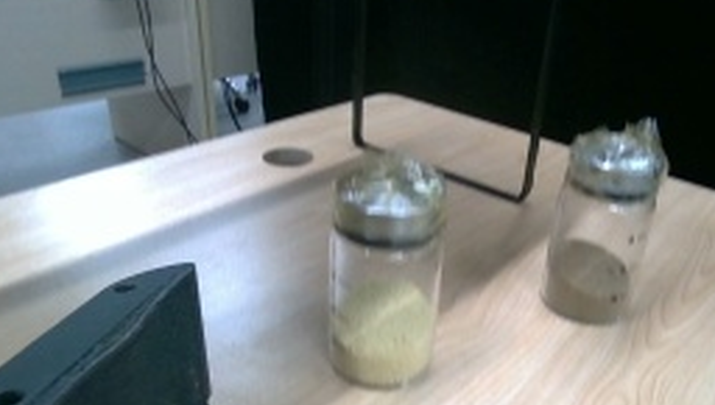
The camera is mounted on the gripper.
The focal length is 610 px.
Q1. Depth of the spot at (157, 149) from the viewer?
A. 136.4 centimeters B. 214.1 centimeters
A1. B

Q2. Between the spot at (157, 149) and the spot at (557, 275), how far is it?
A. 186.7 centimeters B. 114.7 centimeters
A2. A

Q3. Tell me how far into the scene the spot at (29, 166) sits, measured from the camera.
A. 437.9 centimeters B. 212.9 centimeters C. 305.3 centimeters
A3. B

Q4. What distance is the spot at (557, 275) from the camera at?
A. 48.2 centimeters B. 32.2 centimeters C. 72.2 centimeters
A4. A

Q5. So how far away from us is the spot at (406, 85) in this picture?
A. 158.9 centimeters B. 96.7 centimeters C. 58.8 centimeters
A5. A

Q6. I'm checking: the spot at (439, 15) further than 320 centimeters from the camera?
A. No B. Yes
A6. A

